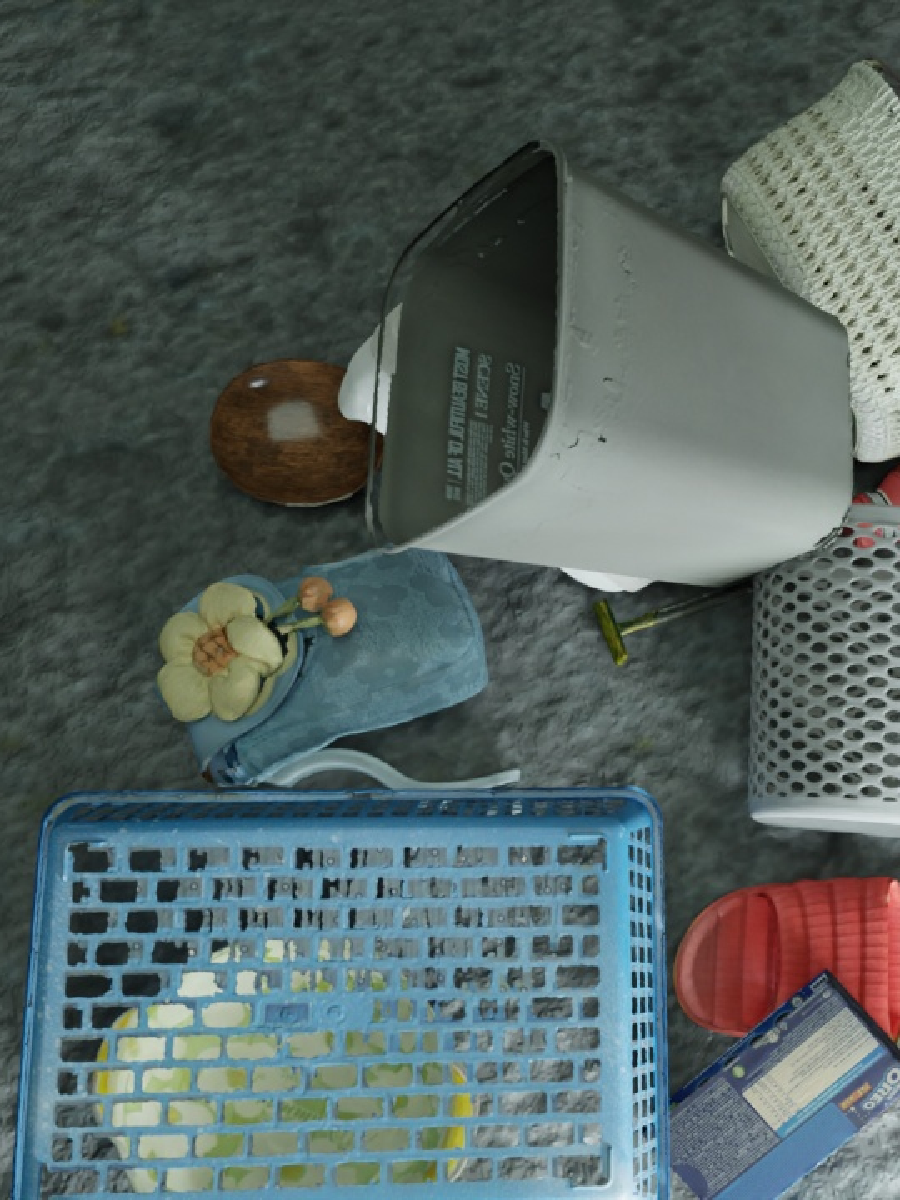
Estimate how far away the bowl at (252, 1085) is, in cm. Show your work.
Opposite edges: (92, 1090), (470, 1071)
Physical size across the view ≈ 22.2 cm
Size in the image = sqrt((470 - 92)^2 + (1090 - 1071)^2) = 378 px
Focal length ≈ 1530 px
Depth = focal length * physical size / size in the image = 1530 * 22.2 / 378 = 89.9 cm
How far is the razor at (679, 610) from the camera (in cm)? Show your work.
Opposite edges: (592, 608), (750, 587)
Physical size across the view ≈ 10.5 cm
Size in the image = sqrt((750 - 592)^2 + (608 - 587)^2) = 159 px
Depth = focal length * physical size / size in the image = 1530 * 10.5 / 159 = 101.0 cm
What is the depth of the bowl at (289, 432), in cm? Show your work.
Opposite edges: (209, 432), (371, 434)
Physical size across the view ≈ 10.7 cm
Size in the image = sqrt((371 - 209)^2 + (434 - 432)^2) = 162 px
Depth = focal length * physical size / size in the image = 1530 * 10.7 / 162 = 101.1 cm
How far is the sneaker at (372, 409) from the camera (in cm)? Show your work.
Opposite edges: (385, 315), (640, 590)
Physical size across the view ≈ 24.3 cm
Size in the image = sqrt((640 - 385)^2 + (590 - 315)^2) = 375 px
Depth = focal length * physical size / size in the image = 1530 * 24.3 / 375 = 99.1 cm
